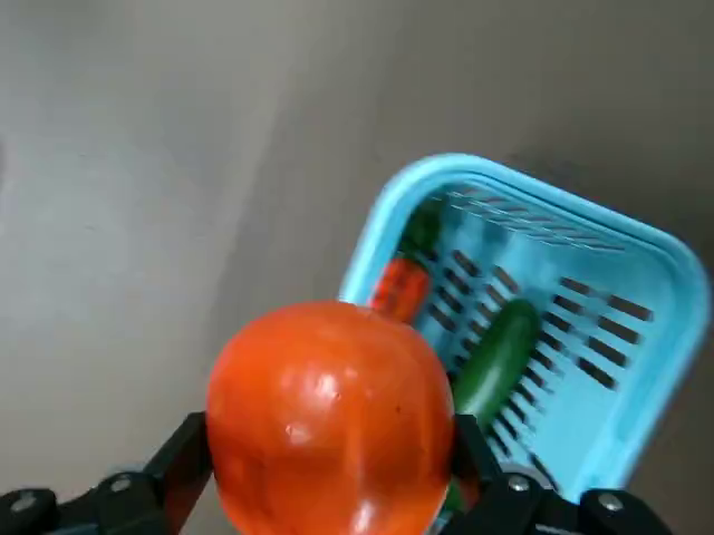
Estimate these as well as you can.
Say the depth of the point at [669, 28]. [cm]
36.6
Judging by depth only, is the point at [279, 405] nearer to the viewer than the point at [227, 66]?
yes
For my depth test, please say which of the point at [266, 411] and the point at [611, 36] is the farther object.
point at [611, 36]
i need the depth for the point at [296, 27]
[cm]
36.2
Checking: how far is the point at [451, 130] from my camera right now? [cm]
37.7
